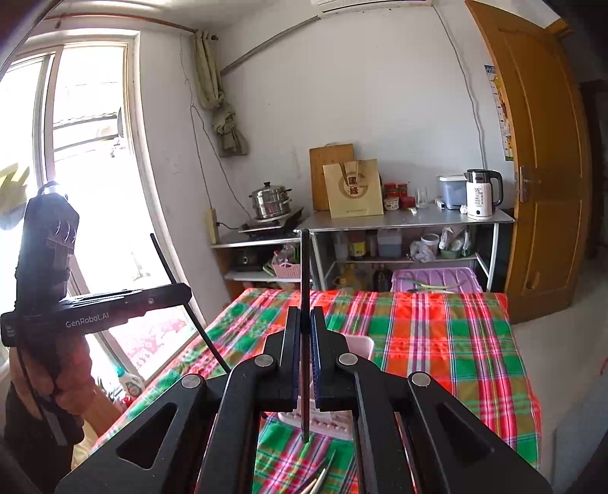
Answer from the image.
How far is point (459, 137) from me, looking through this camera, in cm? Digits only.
109.4
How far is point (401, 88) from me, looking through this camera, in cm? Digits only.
111.2
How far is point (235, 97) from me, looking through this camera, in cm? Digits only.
149.4
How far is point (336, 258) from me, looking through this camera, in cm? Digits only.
159.7
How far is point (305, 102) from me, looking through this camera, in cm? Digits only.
138.1
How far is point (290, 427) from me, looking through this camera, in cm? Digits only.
30.4
